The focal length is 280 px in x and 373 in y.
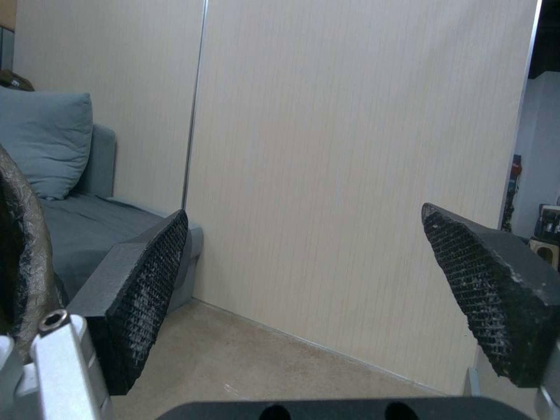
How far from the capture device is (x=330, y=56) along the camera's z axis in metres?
1.079

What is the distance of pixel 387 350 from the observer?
1.137 metres

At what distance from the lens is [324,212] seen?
115.6 centimetres

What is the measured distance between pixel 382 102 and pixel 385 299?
563 millimetres

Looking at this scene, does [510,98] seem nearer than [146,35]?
Yes

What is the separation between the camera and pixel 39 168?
1.174m

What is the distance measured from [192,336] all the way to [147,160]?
2.293 feet

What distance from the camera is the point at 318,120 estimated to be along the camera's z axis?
1125 mm

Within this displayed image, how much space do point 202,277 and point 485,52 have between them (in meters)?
1.285

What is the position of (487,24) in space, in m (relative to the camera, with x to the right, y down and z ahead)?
(0.665, -0.454, 0.911)

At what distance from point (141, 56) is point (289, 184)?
853mm

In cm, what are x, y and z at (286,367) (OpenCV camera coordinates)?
(1.9, 42.9, 104.8)

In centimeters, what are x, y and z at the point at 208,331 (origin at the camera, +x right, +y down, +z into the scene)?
(-29.1, 36.1, 114.4)

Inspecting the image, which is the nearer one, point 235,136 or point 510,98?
point 510,98

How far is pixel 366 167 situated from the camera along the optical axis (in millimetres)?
1084

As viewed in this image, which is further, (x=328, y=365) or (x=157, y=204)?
(x=157, y=204)

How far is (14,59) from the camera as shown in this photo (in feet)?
5.253

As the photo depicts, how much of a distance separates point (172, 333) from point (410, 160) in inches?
39.59

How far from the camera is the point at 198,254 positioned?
1342 mm

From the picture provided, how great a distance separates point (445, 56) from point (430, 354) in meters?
0.815

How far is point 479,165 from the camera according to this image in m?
0.950
